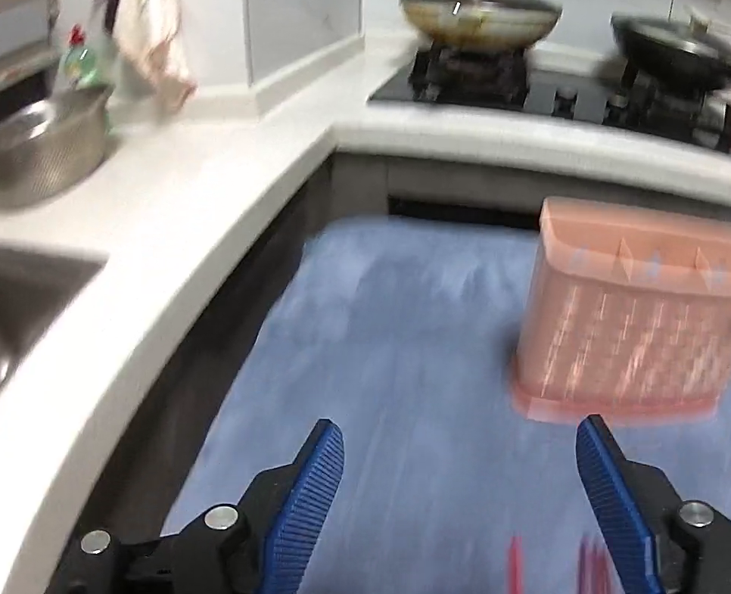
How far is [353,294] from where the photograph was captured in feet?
1.483

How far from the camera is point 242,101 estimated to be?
68.6 cm

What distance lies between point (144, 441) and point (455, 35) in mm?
773

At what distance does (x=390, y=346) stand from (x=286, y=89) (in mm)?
579

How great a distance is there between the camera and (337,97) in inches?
30.60

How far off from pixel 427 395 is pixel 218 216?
0.933ft

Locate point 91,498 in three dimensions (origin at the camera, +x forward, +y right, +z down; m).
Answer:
(0.283, -0.215, 0.146)

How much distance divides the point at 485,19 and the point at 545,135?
25.2 cm

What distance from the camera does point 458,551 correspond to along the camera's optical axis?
261 mm

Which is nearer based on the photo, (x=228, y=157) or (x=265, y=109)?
(x=228, y=157)

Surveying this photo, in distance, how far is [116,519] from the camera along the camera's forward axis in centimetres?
31.3

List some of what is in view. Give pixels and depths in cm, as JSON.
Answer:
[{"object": "pink basket", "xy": [645, 325], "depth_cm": 25.3}, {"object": "white L-shaped counter", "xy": [228, 188], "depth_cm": 52.1}]

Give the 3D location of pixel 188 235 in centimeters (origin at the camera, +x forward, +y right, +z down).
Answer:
(44.7, -18.2, -6.1)

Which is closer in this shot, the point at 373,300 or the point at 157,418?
the point at 157,418

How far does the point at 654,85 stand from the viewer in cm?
73.3

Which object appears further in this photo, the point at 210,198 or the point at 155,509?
the point at 210,198

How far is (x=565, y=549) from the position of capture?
24.9cm

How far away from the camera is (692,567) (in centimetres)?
5.3
